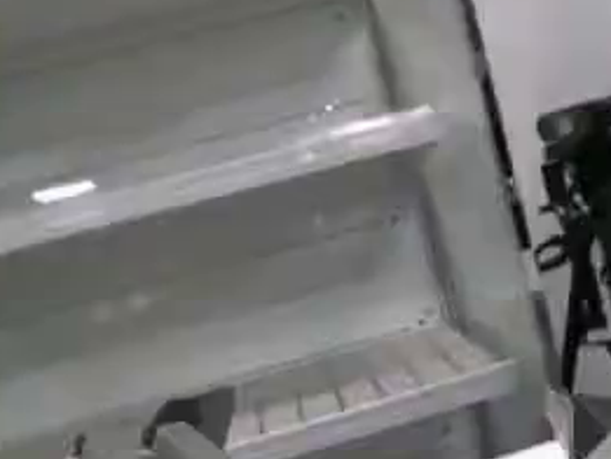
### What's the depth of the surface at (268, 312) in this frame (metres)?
1.40 m

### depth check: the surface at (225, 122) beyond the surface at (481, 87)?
yes

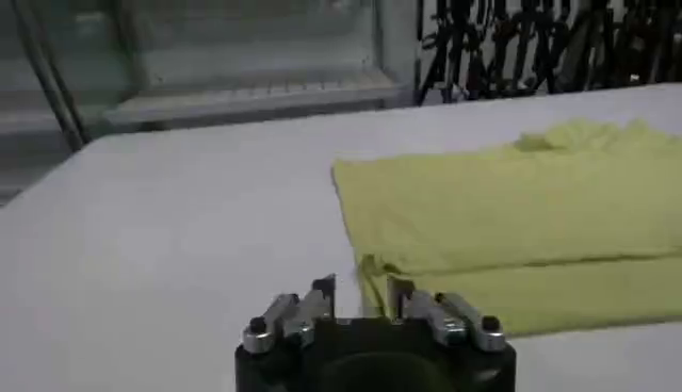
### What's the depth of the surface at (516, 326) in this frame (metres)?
0.24 m

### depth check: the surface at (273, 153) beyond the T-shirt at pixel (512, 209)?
yes

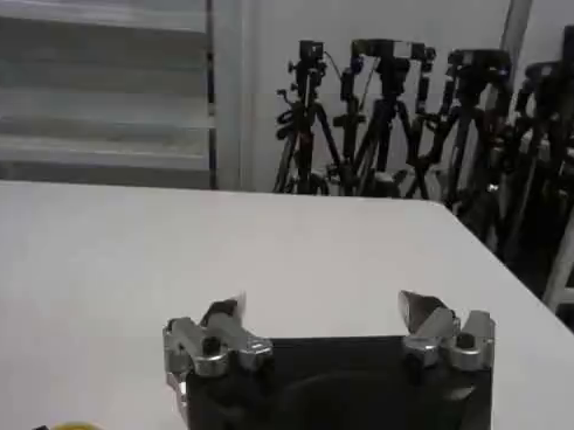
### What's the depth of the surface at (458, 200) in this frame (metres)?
1.23 m

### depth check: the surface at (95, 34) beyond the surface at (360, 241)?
yes

